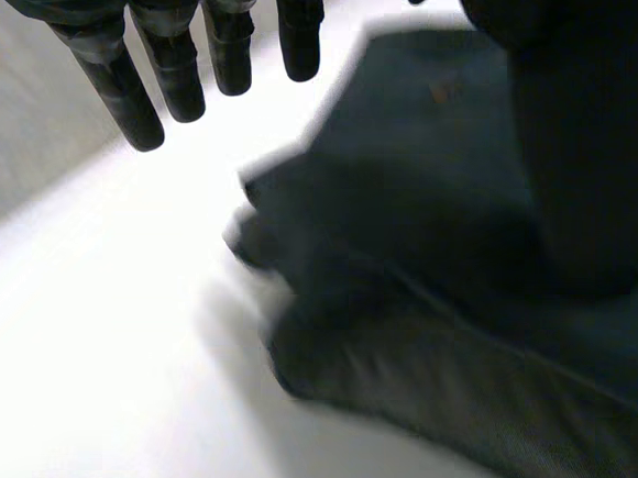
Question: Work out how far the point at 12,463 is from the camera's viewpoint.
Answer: 30 cm

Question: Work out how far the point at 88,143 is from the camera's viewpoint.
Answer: 62 cm

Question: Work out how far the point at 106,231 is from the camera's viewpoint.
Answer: 48 cm

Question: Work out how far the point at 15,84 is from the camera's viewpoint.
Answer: 55 cm

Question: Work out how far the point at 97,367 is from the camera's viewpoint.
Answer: 33 cm

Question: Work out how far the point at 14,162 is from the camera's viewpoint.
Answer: 58 cm

